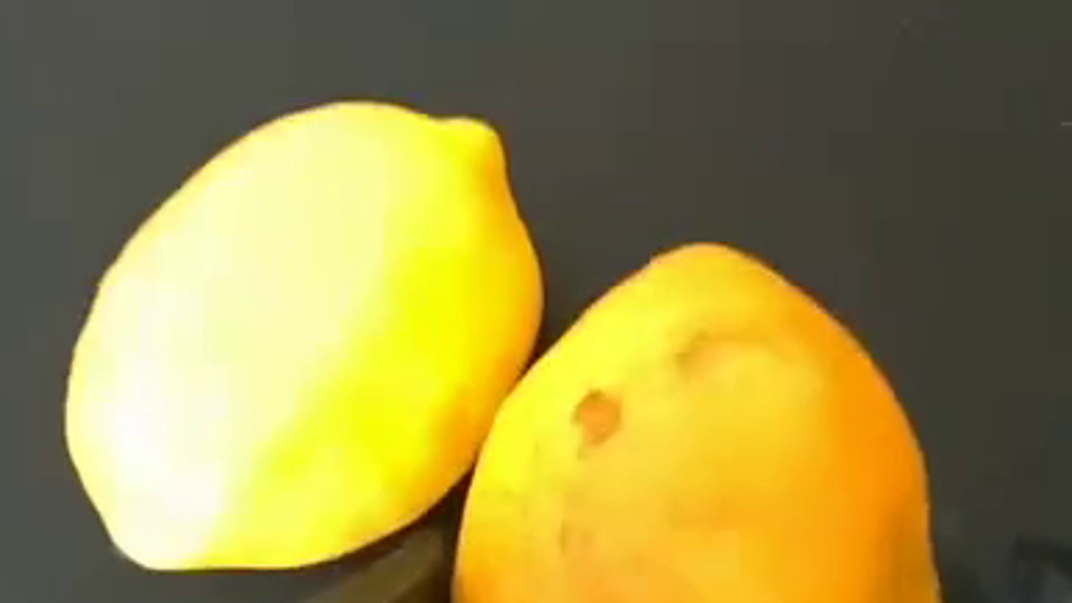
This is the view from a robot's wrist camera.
the lemon grasp width = 0.059 meters
est. distance the lemon at (304,326) to the orange fruit at (692,576) = 0.053 meters
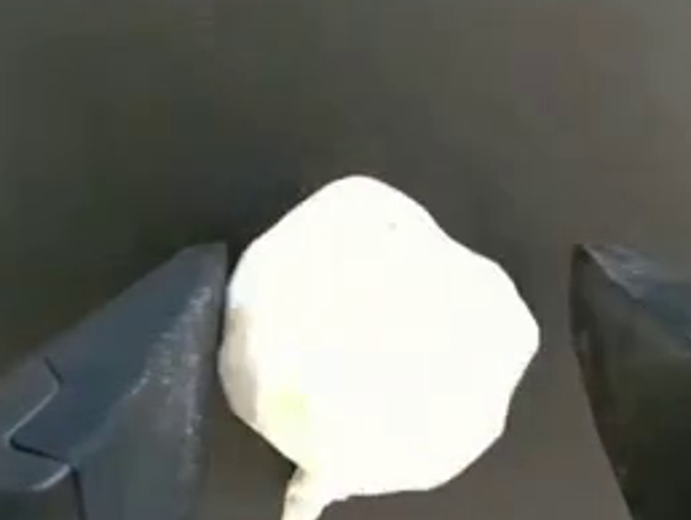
the white garlic bulb grasp width = 0.036 meters
